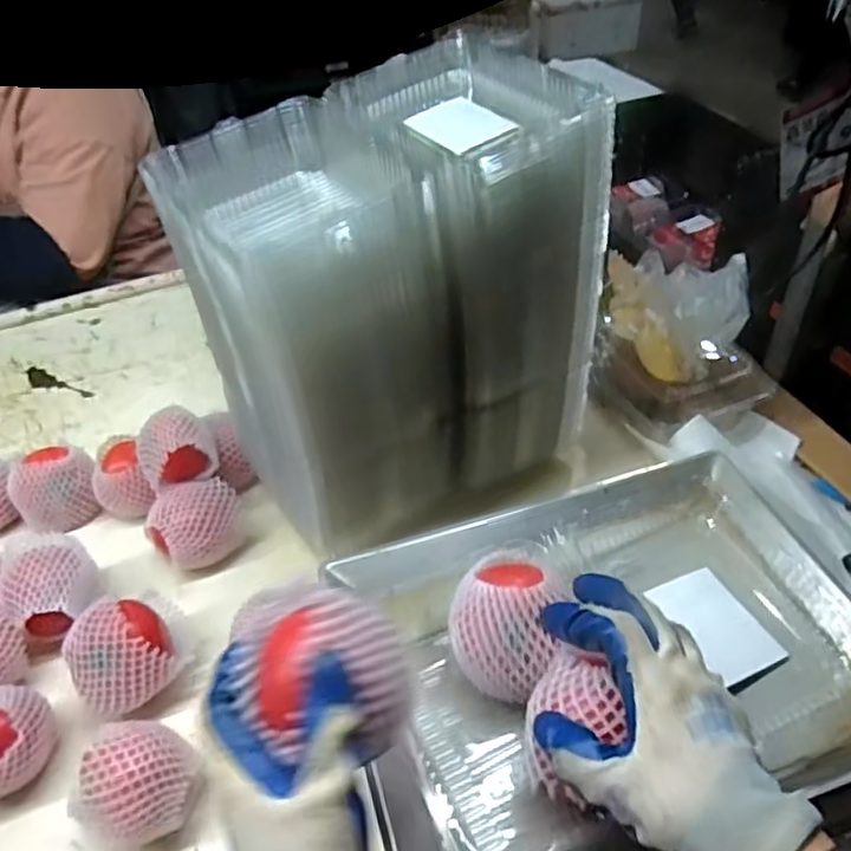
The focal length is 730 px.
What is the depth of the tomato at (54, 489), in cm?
75.9
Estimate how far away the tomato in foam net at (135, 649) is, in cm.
60.6
